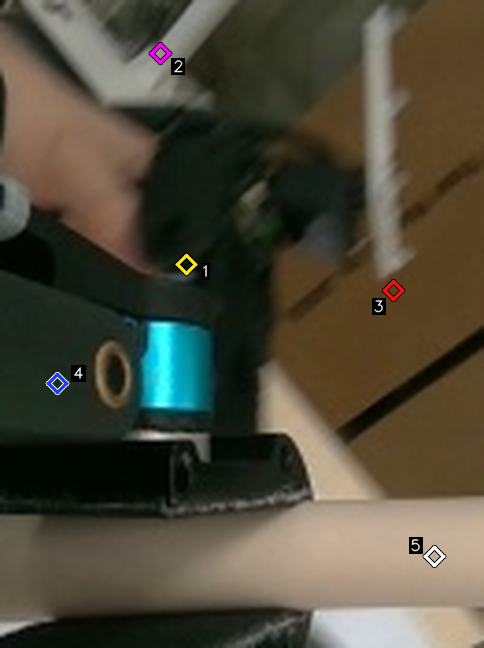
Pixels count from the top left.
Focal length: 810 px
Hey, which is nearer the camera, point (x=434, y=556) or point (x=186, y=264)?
I'd say point (x=434, y=556).
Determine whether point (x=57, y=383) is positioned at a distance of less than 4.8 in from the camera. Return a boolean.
True
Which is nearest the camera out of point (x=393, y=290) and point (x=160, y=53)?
Point (x=393, y=290) is nearer.
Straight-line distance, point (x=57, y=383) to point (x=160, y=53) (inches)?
Roughly 91.4 in.
